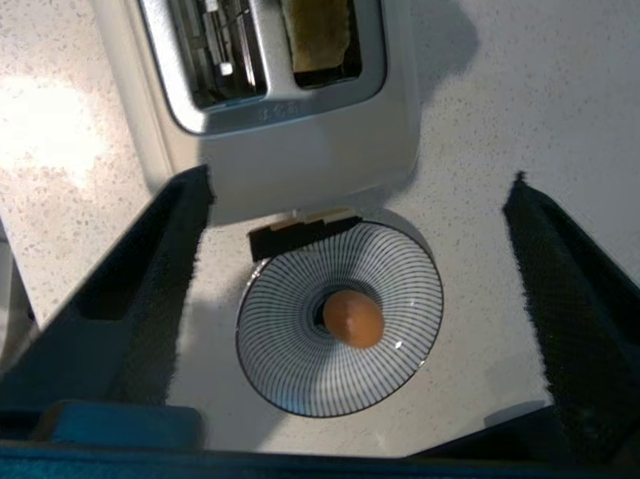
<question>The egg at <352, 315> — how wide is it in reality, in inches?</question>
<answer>I'd say 2.0 in.</answer>
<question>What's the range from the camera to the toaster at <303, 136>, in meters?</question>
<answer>About 0.195 m.</answer>
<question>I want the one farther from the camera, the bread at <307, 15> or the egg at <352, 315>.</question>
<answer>the egg</answer>
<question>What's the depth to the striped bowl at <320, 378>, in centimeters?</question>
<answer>Depth: 42.0 cm.</answer>
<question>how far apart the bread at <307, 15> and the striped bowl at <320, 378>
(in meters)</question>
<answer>Around 0.326 m.</answer>
